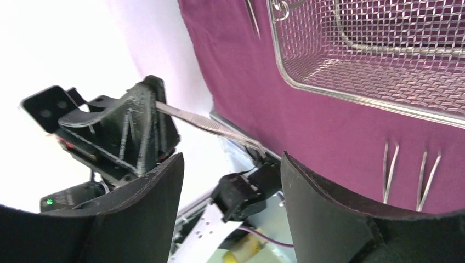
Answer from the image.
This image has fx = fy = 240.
From the end effector fingertips to the tweezers seen at column 196, row 120 it is 4.3 cm.
